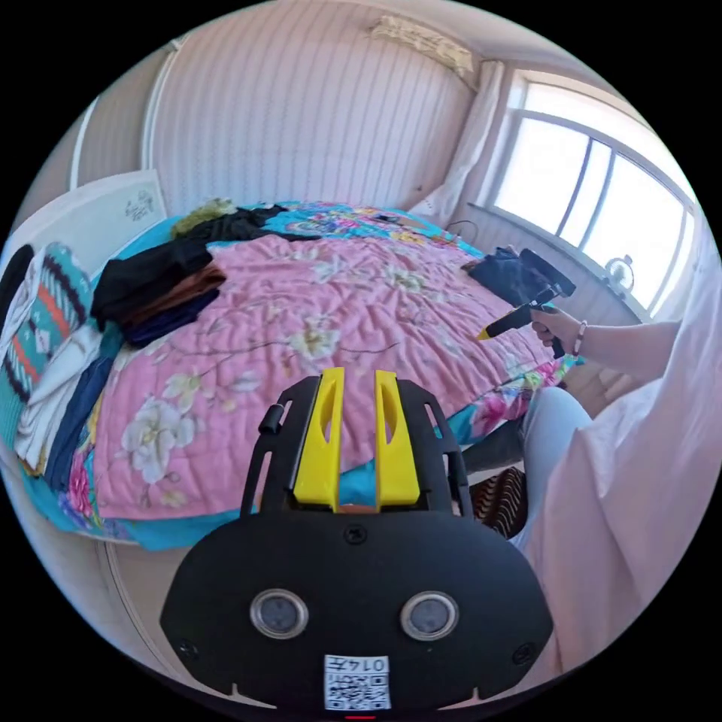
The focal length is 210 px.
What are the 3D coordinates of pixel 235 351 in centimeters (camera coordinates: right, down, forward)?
(-20.4, -2.9, 30.1)

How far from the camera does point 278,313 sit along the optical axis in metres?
0.38

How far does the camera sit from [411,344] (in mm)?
395

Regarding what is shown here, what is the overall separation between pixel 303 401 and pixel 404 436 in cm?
4.7

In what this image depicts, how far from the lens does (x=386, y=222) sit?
1141mm

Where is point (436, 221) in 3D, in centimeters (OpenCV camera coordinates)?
(71.8, -146.2, 171.9)

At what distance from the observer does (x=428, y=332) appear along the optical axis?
0.43 m

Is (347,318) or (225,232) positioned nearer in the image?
(347,318)

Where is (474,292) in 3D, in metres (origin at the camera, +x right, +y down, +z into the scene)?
(0.377, -0.262, 0.639)

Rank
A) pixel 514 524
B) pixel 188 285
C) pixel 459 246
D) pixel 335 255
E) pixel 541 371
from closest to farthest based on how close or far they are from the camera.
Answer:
pixel 514 524 → pixel 188 285 → pixel 541 371 → pixel 335 255 → pixel 459 246

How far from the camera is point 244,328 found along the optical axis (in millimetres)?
338

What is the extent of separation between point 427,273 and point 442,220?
1.68 meters

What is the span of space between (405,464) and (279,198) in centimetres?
198.3

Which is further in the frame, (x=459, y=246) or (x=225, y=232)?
(x=459, y=246)

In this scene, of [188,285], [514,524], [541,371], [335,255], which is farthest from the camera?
[335,255]

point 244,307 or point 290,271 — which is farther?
point 290,271

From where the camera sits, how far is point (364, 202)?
5.146 ft

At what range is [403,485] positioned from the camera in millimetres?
64

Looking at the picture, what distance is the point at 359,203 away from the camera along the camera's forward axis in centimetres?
156.5

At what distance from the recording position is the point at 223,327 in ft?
1.09

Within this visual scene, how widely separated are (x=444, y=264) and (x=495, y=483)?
796mm

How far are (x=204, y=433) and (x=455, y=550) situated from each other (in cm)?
28.5

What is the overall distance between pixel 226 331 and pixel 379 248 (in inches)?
24.78
